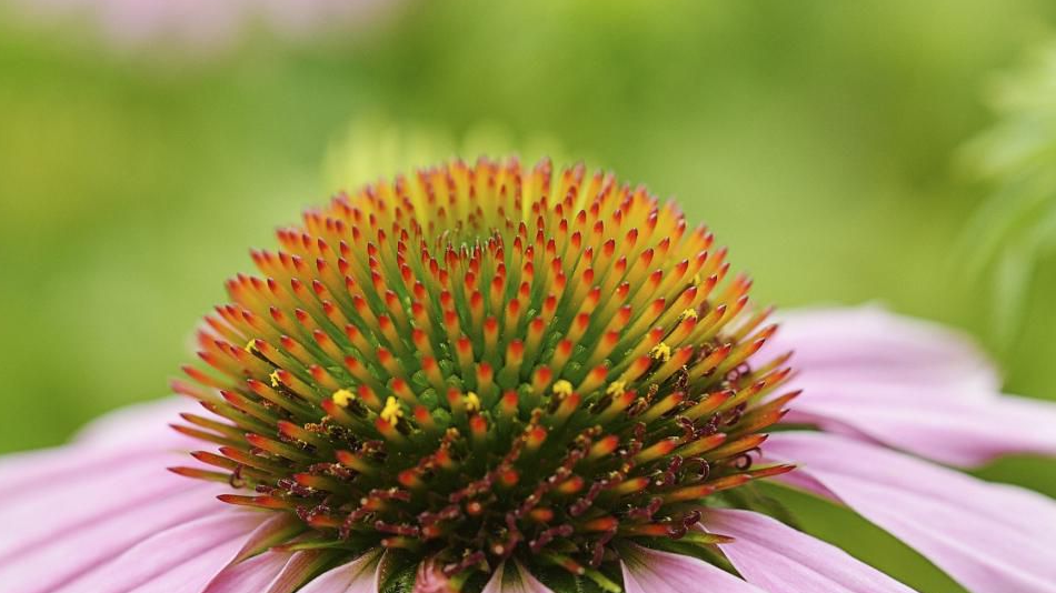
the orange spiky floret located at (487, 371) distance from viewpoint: 215 mm
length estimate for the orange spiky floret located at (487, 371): 38 mm
